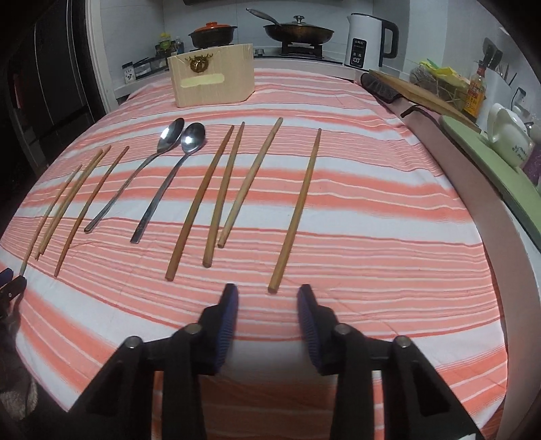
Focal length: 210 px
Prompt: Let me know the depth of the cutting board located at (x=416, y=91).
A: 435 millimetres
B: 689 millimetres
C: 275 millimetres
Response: C

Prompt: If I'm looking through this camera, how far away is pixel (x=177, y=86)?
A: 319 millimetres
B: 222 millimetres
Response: A

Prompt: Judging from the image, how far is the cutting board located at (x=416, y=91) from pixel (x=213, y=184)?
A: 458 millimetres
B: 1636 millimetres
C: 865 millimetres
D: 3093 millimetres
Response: A

